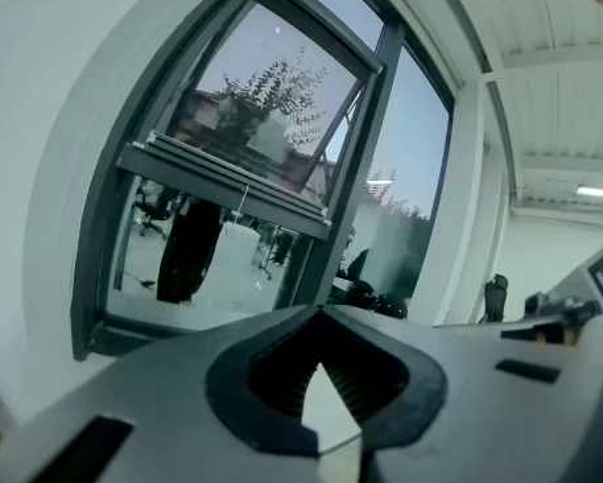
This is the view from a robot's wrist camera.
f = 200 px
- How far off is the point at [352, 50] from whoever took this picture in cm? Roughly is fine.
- about 62 centimeters
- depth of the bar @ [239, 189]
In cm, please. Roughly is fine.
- about 60 centimeters
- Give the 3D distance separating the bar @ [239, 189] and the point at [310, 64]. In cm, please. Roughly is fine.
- about 59 centimeters
